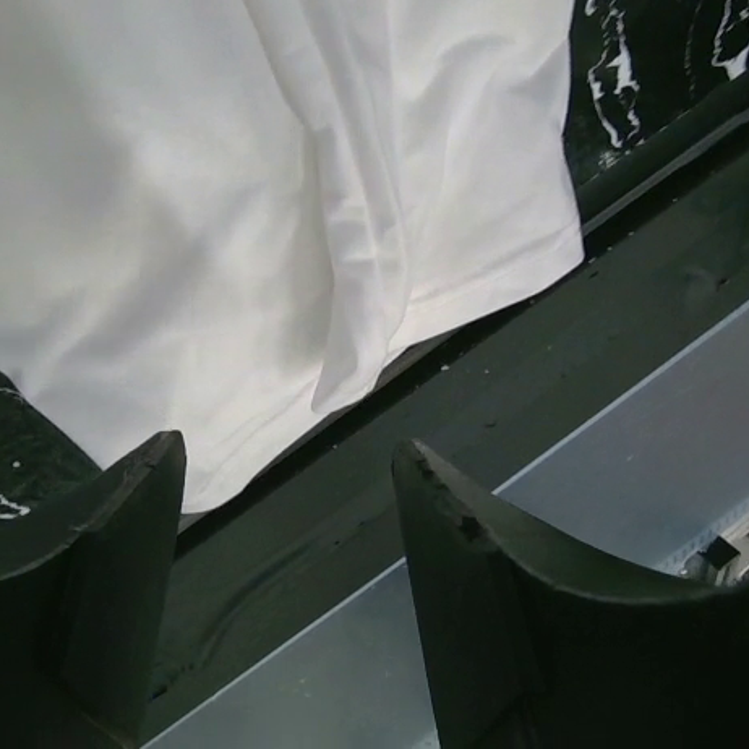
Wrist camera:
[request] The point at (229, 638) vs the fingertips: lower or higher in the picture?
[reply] lower
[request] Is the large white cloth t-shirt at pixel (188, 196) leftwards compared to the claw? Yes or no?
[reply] yes
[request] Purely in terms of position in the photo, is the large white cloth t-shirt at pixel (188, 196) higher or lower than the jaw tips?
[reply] higher
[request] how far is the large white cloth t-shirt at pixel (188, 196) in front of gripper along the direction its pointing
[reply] 0.074 m
